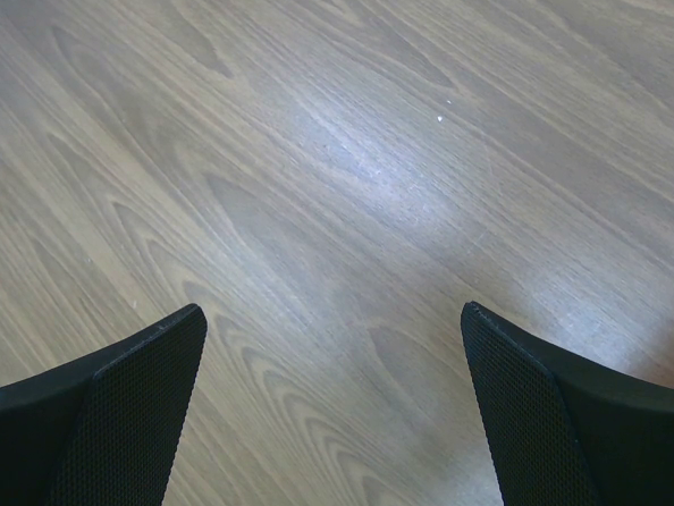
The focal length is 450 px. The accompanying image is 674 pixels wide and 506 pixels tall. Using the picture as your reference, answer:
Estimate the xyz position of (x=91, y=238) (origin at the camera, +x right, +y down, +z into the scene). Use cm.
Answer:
(-18.9, -1.1, 34.4)

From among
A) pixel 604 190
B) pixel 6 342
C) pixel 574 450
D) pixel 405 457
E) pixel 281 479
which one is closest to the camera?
pixel 574 450

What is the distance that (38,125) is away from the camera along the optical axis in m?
0.378

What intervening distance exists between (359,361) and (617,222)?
0.159 m

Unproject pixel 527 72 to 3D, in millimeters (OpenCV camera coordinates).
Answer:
(108, -102, 248)

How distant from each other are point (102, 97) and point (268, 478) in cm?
31.1

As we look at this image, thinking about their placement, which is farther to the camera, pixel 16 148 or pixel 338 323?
pixel 16 148

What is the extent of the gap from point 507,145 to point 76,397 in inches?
9.28

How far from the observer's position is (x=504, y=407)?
11.0 cm

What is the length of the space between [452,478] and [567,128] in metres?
0.200

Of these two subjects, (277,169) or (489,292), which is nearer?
(489,292)

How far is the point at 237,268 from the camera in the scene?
298mm

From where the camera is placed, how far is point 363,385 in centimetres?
26.1

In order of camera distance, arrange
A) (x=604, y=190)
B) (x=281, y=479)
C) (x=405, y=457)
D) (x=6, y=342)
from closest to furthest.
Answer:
(x=604, y=190) < (x=405, y=457) < (x=281, y=479) < (x=6, y=342)

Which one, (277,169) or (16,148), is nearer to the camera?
(277,169)

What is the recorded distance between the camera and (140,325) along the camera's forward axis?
0.321 metres

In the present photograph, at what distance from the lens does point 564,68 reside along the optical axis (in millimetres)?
241

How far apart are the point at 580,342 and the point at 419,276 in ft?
0.296

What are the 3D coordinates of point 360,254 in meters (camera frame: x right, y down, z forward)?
(0.014, 0.001, 0.270)

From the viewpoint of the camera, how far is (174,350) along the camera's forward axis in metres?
0.125

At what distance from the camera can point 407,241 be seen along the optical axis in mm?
261

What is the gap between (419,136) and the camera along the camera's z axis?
265 mm

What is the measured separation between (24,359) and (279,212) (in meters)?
0.247
